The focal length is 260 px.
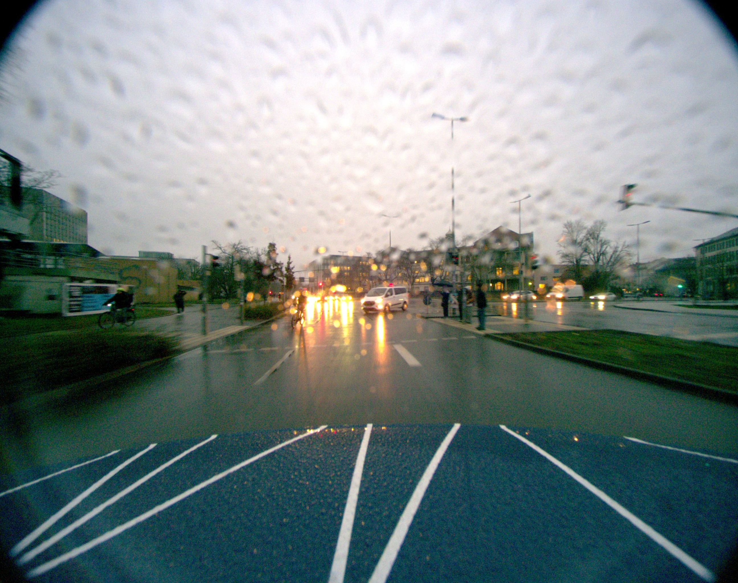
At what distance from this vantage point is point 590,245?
67659mm

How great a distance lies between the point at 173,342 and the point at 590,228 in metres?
94.9

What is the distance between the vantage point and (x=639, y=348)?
6561 millimetres

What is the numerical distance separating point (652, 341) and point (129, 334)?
14324 millimetres

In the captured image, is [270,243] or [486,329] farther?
[270,243]

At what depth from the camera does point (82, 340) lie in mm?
5096

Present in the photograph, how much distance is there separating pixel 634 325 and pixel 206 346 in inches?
666

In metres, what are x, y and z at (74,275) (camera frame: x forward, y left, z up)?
(14.52, 16.60, 1.03)

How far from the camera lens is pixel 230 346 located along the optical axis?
343 inches

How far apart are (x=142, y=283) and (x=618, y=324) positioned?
46.0 meters

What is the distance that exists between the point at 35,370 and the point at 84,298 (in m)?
14.4

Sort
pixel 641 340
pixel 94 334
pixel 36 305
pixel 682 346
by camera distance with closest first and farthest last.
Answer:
1. pixel 94 334
2. pixel 682 346
3. pixel 641 340
4. pixel 36 305

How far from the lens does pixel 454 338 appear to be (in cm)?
900

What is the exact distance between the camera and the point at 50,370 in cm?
442

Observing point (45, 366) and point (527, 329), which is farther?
point (527, 329)

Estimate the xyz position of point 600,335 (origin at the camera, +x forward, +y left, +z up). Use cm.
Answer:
(862, -766, -136)

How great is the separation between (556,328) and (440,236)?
236ft

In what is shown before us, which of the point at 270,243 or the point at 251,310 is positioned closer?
the point at 251,310

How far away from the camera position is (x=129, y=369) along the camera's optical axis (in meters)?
5.72

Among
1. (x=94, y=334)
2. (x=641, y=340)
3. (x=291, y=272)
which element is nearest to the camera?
(x=94, y=334)

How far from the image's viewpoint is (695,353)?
228 inches

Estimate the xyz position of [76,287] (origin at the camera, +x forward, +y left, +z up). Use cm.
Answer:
(1368, 1551, 34)

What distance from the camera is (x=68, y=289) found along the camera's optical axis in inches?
524
